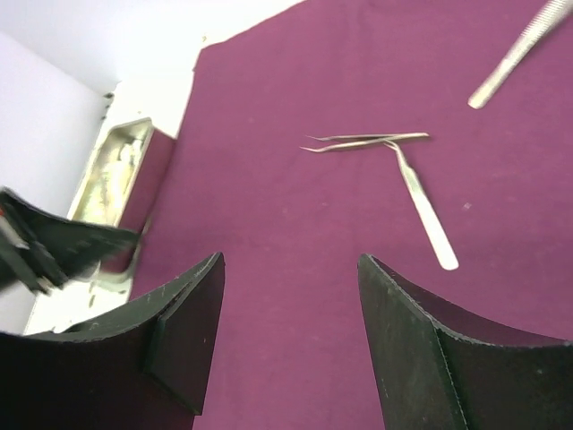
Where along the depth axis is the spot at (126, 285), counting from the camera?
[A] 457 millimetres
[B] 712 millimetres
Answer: [A] 457 millimetres
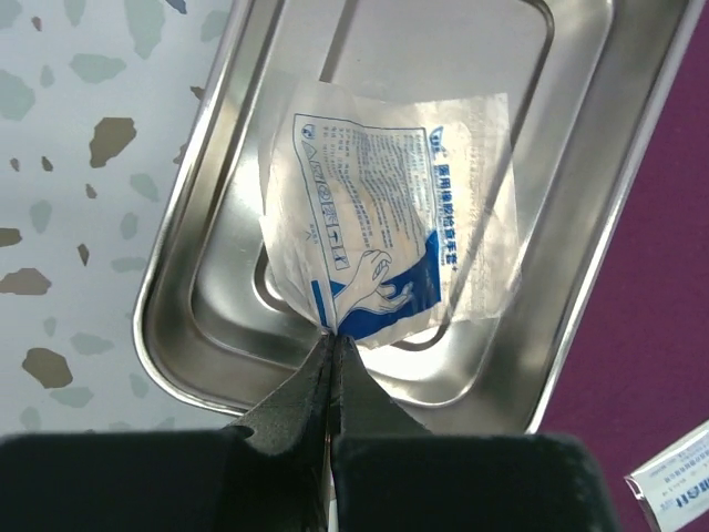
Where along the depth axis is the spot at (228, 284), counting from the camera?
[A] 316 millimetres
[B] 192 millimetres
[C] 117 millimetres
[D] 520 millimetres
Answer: [B] 192 millimetres
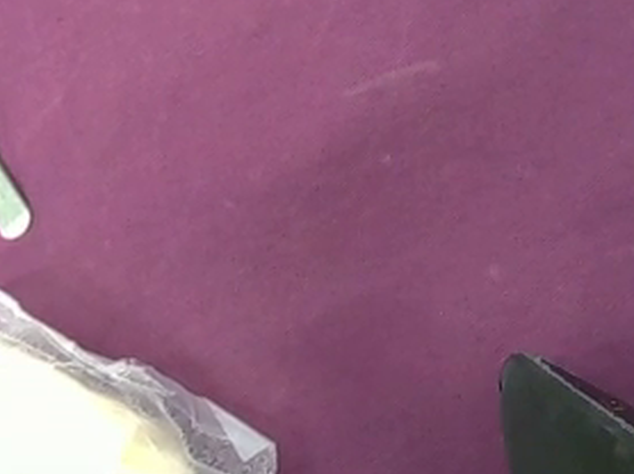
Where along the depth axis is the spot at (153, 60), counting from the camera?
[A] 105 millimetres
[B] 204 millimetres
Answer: [B] 204 millimetres
